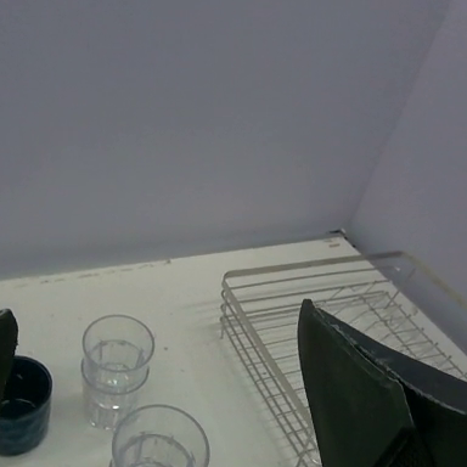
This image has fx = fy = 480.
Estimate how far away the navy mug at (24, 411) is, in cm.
54.6
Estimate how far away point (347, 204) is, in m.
1.086
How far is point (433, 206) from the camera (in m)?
0.934
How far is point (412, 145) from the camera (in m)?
0.962
